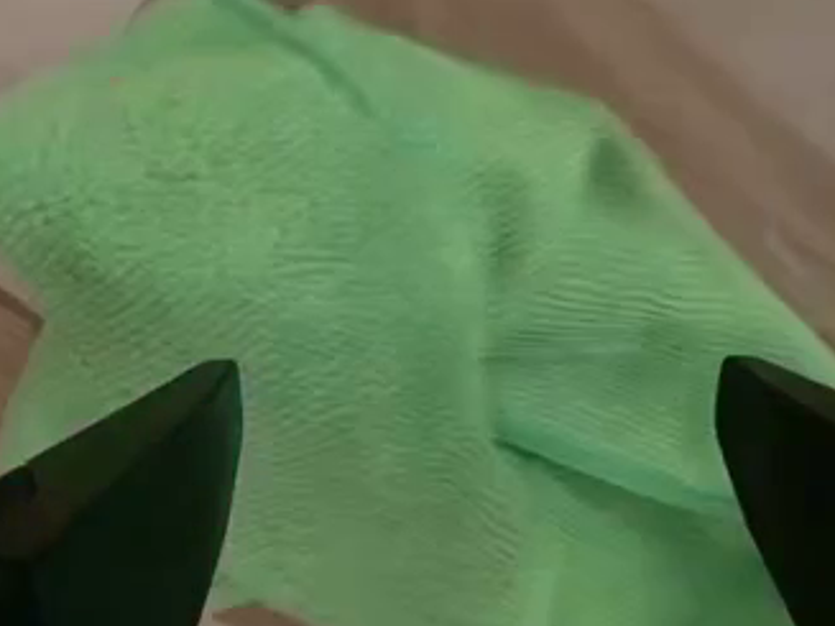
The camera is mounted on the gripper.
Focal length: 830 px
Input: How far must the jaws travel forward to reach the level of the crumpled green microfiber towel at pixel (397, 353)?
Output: approximately 57 mm
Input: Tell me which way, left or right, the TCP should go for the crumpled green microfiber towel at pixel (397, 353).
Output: left
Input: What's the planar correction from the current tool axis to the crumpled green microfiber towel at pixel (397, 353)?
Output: left 13 mm, down 23 mm
